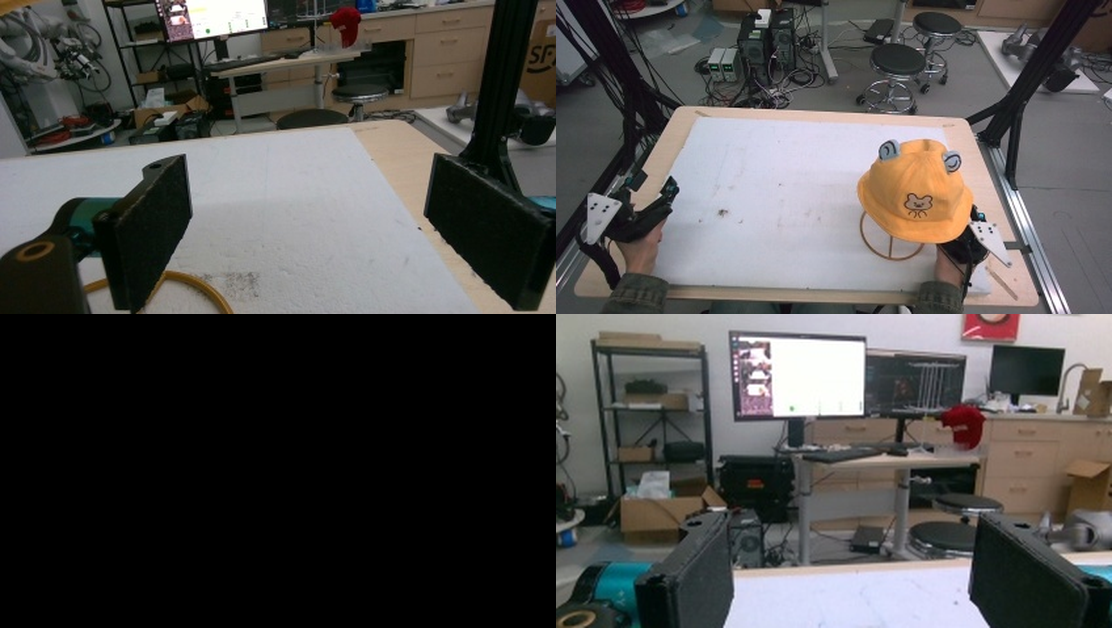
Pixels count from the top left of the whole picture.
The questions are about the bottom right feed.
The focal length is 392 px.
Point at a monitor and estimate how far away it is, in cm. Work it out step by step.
Location: (798, 376)
Edge pixels: (731, 376), (864, 376)
Size in pixels = 864 - 731 = 133 px
True size: about 60.7 cm
Distance from the camera = focal length * true size / size in pixels = 392 * 60.7 / 133 = 178.9 cm
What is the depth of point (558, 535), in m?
2.391
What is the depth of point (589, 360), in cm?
279.4
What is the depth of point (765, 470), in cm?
279.8
